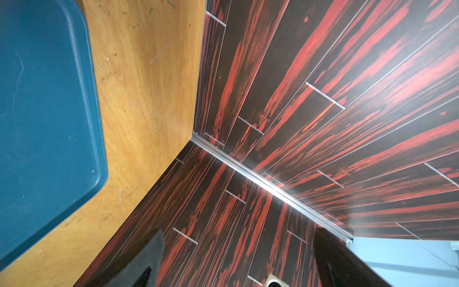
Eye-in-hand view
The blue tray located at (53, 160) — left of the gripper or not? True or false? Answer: true
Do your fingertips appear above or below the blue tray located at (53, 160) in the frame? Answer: below
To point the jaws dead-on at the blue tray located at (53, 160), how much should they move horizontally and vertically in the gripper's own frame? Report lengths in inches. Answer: left by 9.2 inches / down by 0.8 inches
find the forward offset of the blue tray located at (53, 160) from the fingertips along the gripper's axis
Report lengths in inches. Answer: 4.5 inches
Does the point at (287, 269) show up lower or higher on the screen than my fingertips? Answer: lower
